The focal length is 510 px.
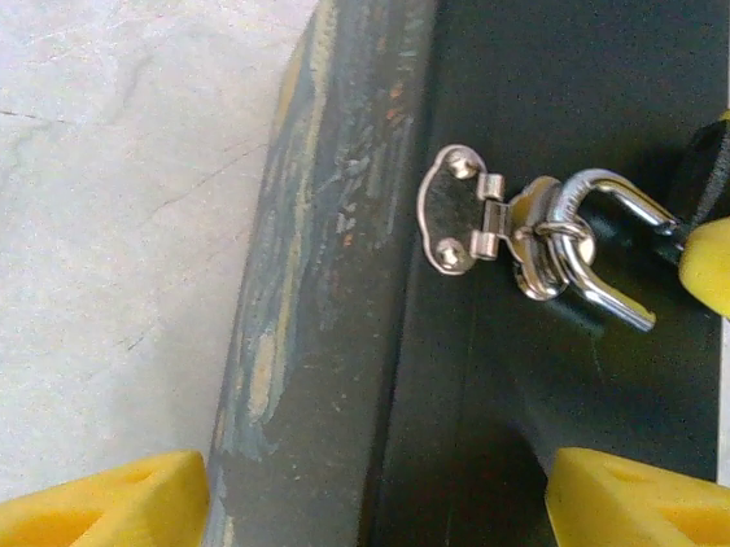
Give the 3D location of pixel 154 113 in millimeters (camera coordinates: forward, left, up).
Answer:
(246, 101, 77)

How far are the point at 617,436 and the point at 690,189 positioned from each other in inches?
2.14

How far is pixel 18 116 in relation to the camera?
0.226 meters

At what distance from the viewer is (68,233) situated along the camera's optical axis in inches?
8.92

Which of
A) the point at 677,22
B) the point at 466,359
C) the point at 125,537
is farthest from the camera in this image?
the point at 677,22

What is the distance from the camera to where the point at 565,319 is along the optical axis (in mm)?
97

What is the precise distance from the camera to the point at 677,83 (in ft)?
0.403

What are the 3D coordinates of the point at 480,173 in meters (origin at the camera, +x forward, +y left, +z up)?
(0.089, -0.020, 0.018)

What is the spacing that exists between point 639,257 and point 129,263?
0.209 m

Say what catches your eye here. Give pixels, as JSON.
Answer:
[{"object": "lid", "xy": [311, 231]}]

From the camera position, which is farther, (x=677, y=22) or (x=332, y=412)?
(x=677, y=22)

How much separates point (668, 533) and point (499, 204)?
0.178 ft

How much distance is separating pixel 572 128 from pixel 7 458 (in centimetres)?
24.0

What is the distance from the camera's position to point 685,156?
113 mm

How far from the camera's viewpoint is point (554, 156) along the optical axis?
0.332 ft

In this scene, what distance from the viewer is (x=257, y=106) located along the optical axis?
26.5 cm

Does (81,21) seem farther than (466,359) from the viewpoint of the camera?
Yes

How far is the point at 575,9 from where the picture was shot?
11.0 cm
